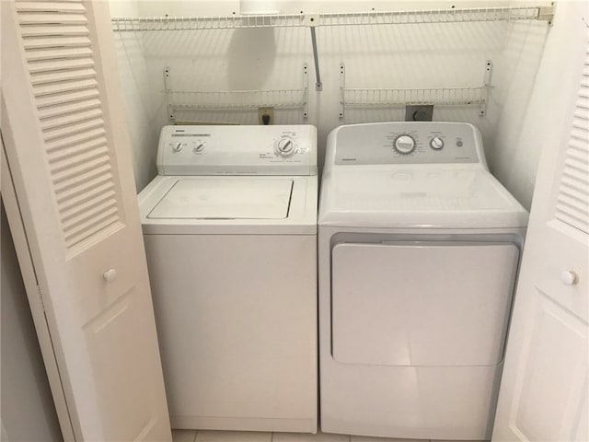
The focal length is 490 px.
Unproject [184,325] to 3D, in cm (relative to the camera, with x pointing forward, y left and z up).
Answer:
(173, 39, -37)

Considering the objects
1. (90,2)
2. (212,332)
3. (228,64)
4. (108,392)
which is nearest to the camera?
(90,2)

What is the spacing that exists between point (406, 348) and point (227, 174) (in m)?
0.95

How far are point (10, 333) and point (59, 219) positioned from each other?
32cm

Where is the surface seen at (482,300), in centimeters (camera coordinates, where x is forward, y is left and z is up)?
(160, -61, -26)

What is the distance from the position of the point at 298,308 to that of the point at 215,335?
322 millimetres

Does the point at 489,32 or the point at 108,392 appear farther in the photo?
the point at 489,32

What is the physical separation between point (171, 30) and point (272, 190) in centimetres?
85

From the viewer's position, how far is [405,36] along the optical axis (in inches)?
81.3

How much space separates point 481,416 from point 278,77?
158 cm

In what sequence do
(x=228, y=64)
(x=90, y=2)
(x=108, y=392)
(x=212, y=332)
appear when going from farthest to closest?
1. (x=228, y=64)
2. (x=212, y=332)
3. (x=108, y=392)
4. (x=90, y=2)

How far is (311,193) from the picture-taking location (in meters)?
1.77

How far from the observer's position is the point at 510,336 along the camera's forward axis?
61.9 inches

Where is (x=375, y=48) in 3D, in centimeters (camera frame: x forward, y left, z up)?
(209, -34, 73)

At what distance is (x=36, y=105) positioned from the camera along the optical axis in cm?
108

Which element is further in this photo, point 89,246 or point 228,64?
point 228,64

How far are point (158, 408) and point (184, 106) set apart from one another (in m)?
1.27

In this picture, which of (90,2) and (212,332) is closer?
(90,2)

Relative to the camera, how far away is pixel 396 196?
1.65 meters

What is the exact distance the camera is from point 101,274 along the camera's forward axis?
132cm

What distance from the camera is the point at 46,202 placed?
1120mm

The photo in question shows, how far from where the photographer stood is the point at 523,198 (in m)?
1.79

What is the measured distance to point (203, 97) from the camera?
2207 millimetres
